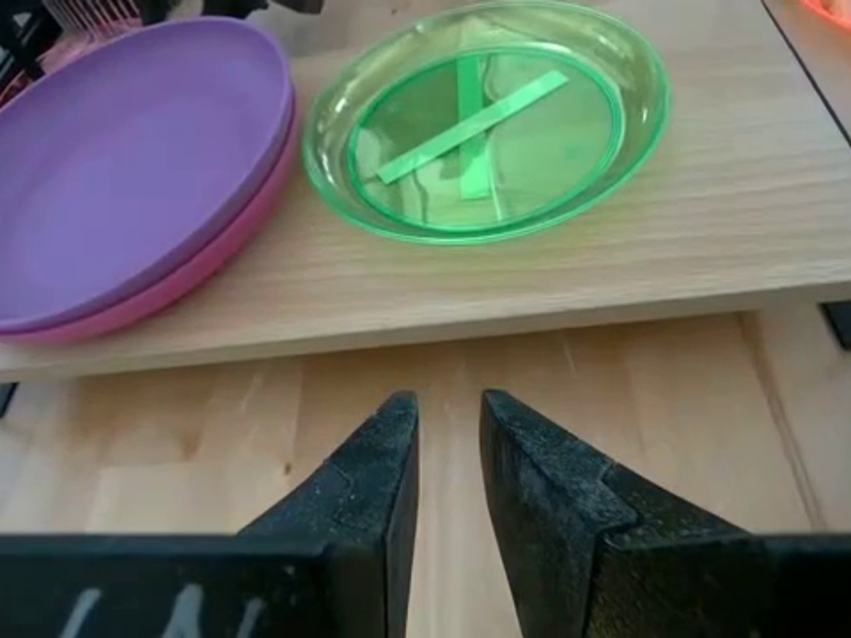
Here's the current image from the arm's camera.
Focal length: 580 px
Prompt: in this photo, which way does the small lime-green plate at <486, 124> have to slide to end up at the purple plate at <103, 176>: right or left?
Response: Left

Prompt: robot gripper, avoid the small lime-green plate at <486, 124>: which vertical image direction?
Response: Down

